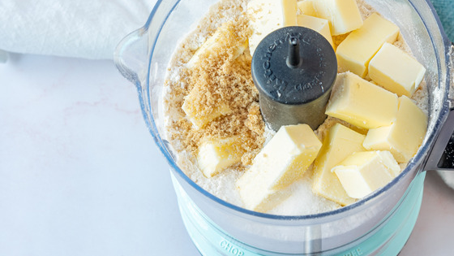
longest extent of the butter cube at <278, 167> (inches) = 1.9
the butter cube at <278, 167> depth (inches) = 16.1
